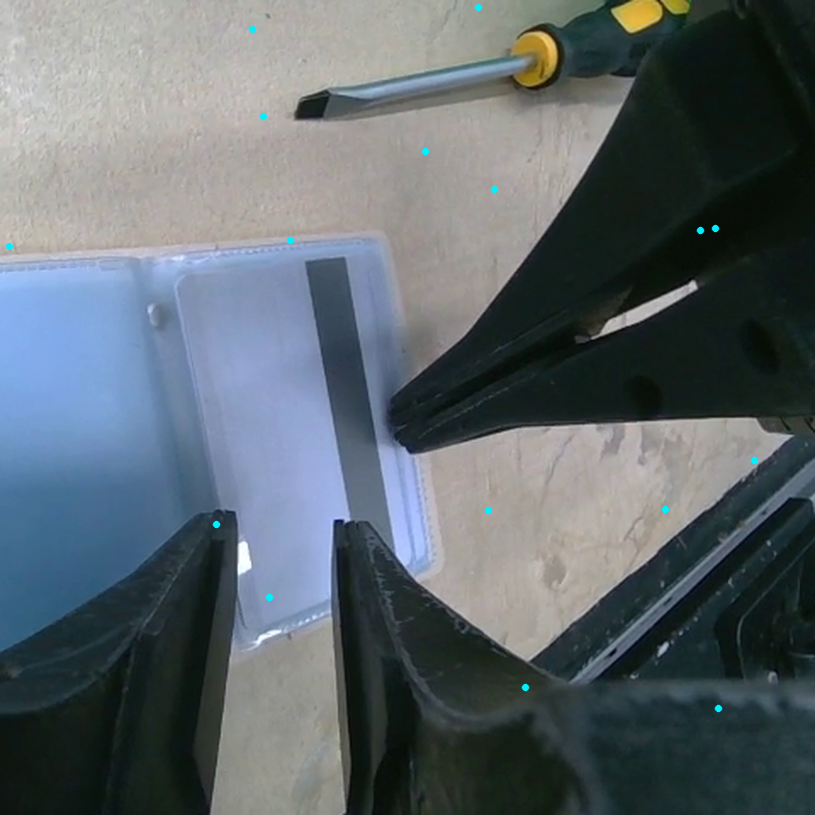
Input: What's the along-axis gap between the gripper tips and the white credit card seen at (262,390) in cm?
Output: 4.2
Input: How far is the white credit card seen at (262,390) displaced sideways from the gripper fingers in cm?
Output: 0.6 to the left
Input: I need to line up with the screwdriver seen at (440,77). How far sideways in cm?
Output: 4.5 to the right
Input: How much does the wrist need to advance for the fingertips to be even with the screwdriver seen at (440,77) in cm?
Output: 14.4
